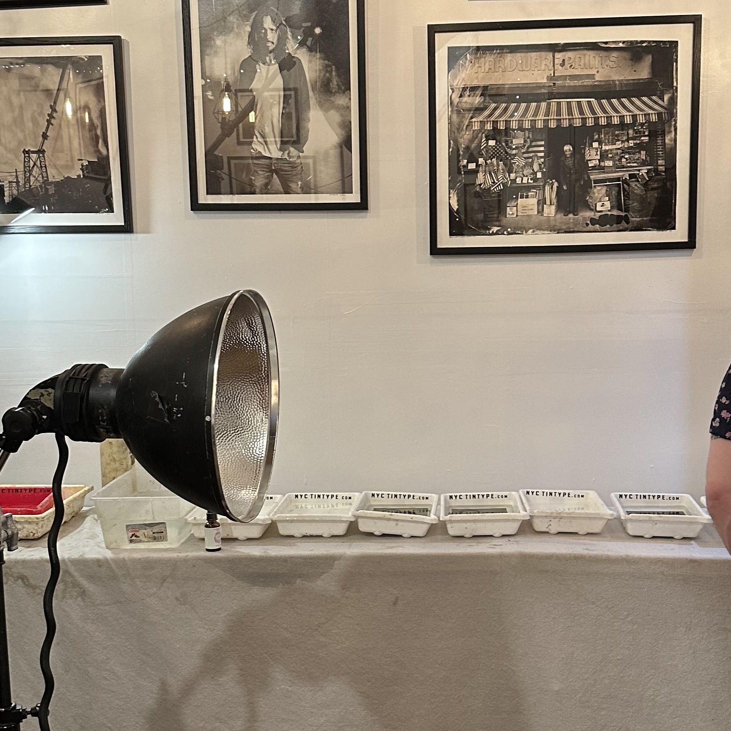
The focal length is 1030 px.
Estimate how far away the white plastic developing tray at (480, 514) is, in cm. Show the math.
Opposite edges: (443, 515), (527, 513)
Actual size ≈ 20.2 cm
Size in the image = √((527 − 443)² + (515 − 513)²) = 84 px
Distance from the camera = focal length × actual size / size in the image = 1030 × 20.2 / 84 = 247.7 cm
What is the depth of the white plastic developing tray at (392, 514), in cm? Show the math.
Opposite edges: (355, 511), (439, 516)
Actual size ≈ 20.1 cm
Size in the image = √((439 − 355)² + (516 − 511)²) = 84 px
Distance from the camera = focal length × actual size / size in the image = 1030 × 20.1 / 84 = 246.5 cm
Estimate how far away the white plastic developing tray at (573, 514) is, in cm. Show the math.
Opposite edges: (528, 510), (613, 512)
Actual size ≈ 20.1 cm
Size in the image = √((613 − 528)² + (512 − 510)²) = 85 px
Distance from the camera = focal length × actual size / size in the image = 1030 × 20.1 / 85 = 243.6 cm
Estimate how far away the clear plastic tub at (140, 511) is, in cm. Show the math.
Opposite edges: (94, 505), (190, 505)
Actual size ≈ 22.5 cm
Size in the image = 190 − 94 = 96 px
Distance from the camera = focal length × actual size / size in the image = 1030 × 22.5 / 96 = 241.4 cm
